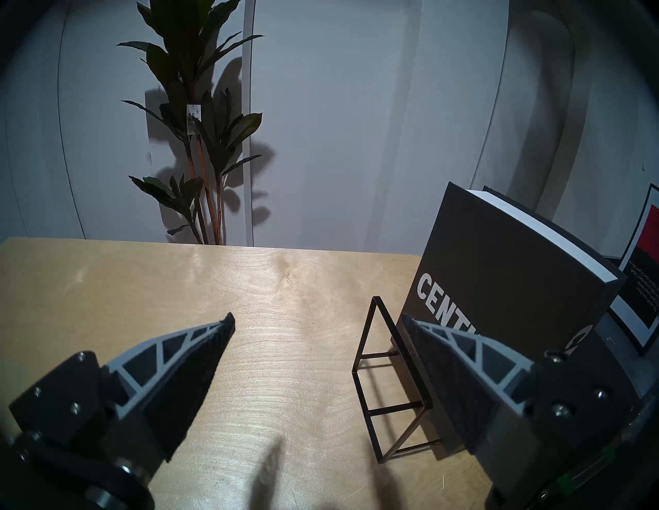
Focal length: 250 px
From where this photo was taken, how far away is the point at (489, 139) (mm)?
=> 1445
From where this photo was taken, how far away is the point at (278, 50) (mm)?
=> 1158
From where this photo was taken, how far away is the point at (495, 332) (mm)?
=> 174
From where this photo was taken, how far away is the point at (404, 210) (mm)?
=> 1456
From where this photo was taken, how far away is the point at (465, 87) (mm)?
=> 1124
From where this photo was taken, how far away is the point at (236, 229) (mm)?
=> 1458
